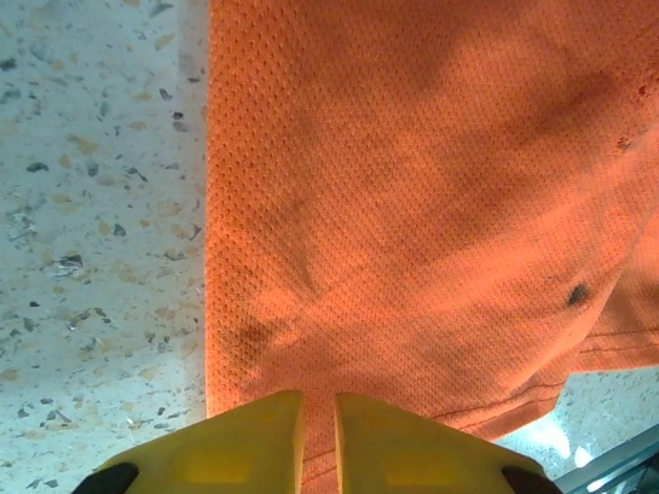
The point at <535, 237> has a depth from the camera of 13.1 cm.
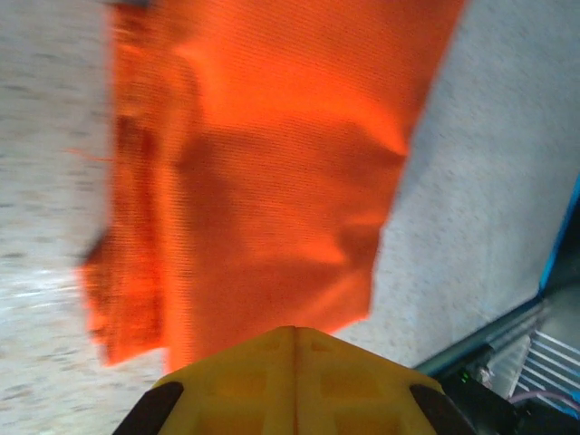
The point at <30, 285> has a depth from the camera of 12.3 cm.
